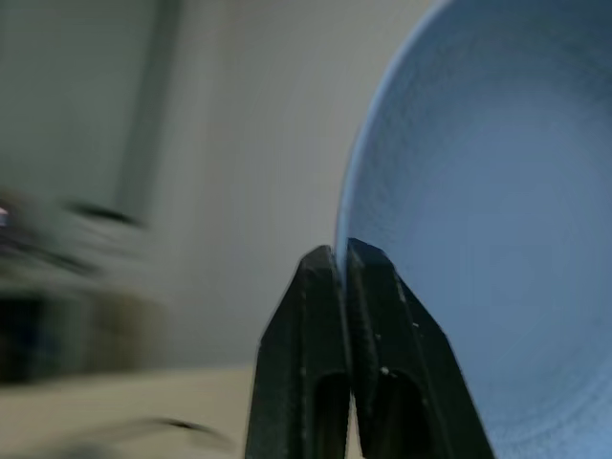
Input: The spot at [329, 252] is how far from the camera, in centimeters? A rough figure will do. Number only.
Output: 8
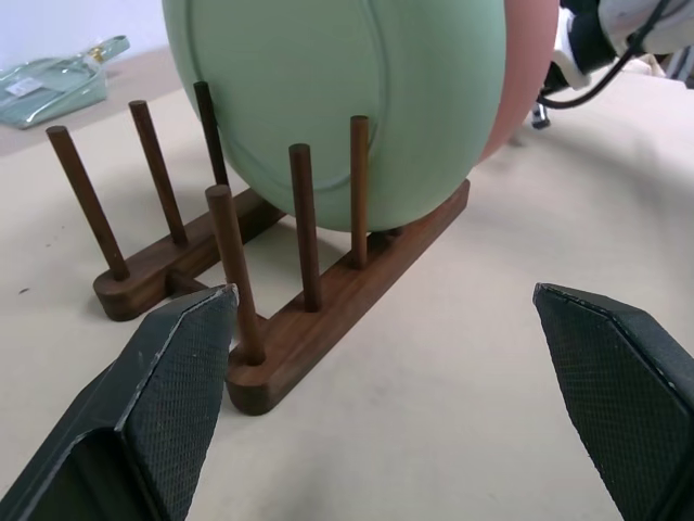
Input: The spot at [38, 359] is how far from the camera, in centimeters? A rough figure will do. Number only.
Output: 20
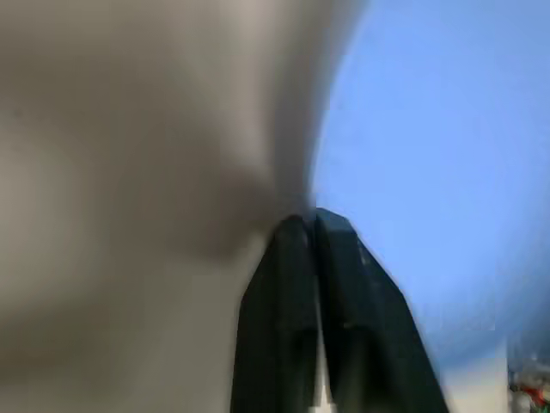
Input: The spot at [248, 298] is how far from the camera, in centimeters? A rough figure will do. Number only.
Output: 7
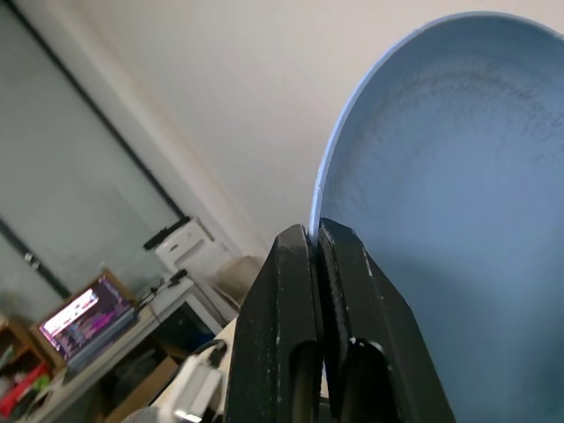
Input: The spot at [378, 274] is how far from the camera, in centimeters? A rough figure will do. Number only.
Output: 7
